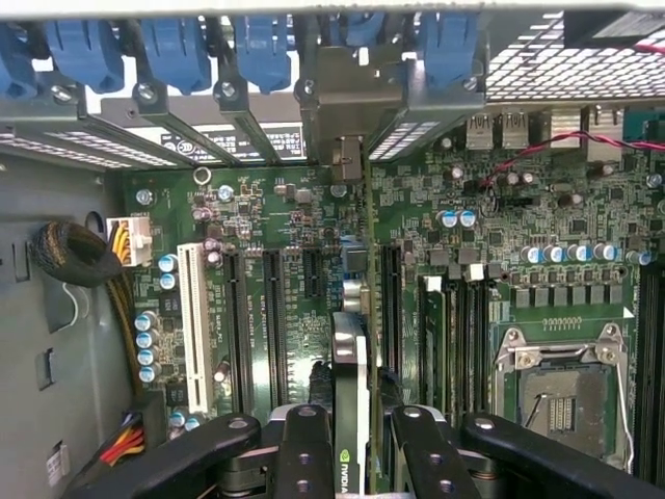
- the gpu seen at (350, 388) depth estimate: 0.132 meters.
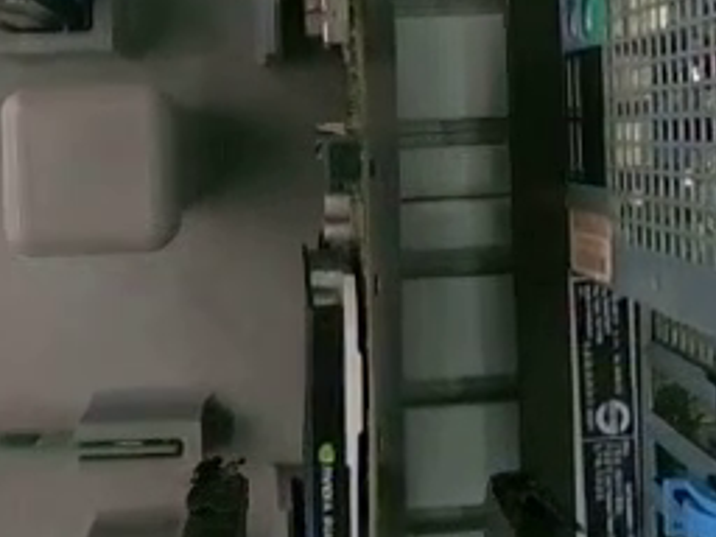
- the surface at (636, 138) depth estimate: 0.260 meters.
